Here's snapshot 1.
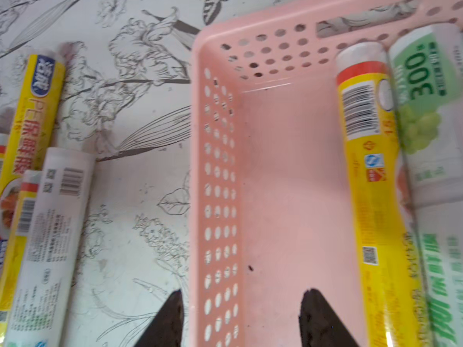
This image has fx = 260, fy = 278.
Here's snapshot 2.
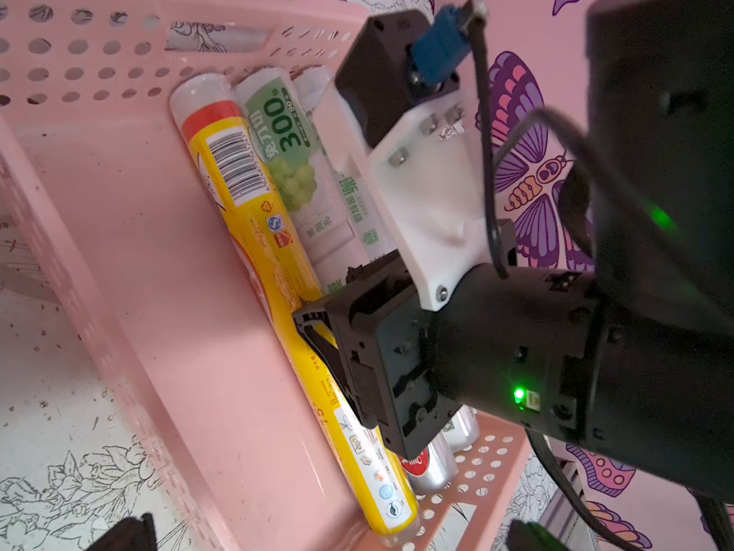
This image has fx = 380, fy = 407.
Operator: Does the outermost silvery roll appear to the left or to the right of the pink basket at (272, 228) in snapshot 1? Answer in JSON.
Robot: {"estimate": "left"}
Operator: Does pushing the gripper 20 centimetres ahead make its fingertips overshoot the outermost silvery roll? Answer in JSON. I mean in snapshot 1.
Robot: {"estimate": true}
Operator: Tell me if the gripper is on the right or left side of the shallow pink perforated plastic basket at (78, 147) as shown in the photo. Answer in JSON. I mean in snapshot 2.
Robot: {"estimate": "right"}
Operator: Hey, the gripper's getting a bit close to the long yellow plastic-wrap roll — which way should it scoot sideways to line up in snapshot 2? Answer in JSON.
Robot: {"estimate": "left"}
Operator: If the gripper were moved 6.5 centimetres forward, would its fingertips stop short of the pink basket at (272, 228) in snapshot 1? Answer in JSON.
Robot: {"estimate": true}
